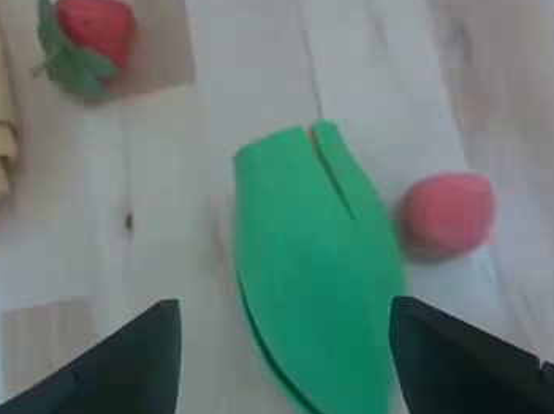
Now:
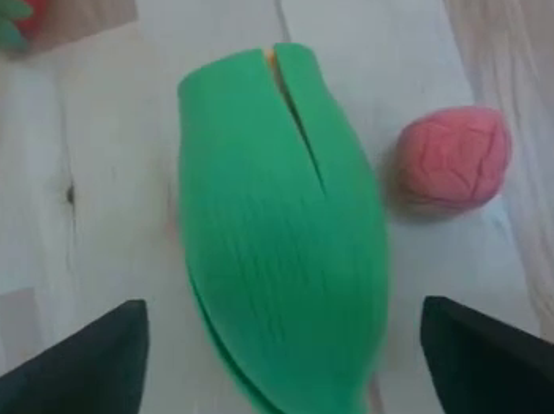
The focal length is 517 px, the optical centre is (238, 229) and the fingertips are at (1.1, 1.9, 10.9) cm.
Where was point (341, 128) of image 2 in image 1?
[366, 189]
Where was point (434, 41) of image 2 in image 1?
[438, 119]
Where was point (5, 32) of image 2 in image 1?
[88, 84]
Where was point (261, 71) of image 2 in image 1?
[304, 144]
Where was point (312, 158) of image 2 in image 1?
[349, 213]
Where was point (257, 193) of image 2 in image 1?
[301, 238]
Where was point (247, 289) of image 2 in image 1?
[294, 313]
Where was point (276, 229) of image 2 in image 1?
[318, 267]
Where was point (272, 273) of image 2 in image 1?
[315, 301]
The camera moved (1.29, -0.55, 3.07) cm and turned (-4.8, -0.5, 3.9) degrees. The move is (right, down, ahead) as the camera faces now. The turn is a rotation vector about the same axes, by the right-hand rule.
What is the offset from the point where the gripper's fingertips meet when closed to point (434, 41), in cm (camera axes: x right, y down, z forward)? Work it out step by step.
Match in image 1: (438, 119)
Lens distortion: small
Corrected for the turn = (438, 119) rotated by (4.8, 0.5, -3.9) degrees = (438, 58)
Disparity in y = 58 - 41 = 17 px
Pixels from centre = 58 - 229 = -171 px
Depth = (focal length · move down - pixels from centre · move ahead) / disparity = (517 · (-0.55) - (-171) · 3.07) / 17 = (-284.35 - (-524.97)) / 17 = 240.62 / 17 = 14.2 cm
Right of the camera = (x - centre x) · depth / focal length = (434 - 238) · 14.2 / 517 = 5.4 cm
Down from the camera = (y - centre y) · depth / focal length = (41 - 229) · 14.2 / 517 = -5.2 cm
From the fingertips = (right, down, depth) - fingertips = (5.4, -5.2, 14.2) - (1.1, 1.9, 10.9) = (4.3, -7.1, 3.3) cm
Between the fingers? no
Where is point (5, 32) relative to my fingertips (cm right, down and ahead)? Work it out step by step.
Match in image 1: (88, 84)
Lens distortion: small
Corrected for the turn = (88, 84) rotated by (4.8, 0.5, -3.9) degrees = (78, 47)
Disparity in x = 78 - 5 = 73 px
Pixels from centre = 78 - 238 = -160 px
Depth = (focal length · move right - pixels from centre · move ahead) / disparity = (517 · 1.29 - (-160) · 3.07) / 73 = (666.93 - (-491.2)) / 73 = 1158.13 / 73 = 15.9 cm
Right of the camera = (x - centre x) · depth / focal length = (5 - 238) · 15.9 / 517 = -7.2 cm
Down from the camera = (y - centre y) · depth / focal length = (32 - 229) · 15.9 / 517 = -6.1 cm
From the fingertips = (right, down, depth) - fingertips = (-7.2, -6.1, 15.9) - (1.1, 1.9, 10.9) = (-8.3, -8.0, 5.0) cm
Between the fingers? no
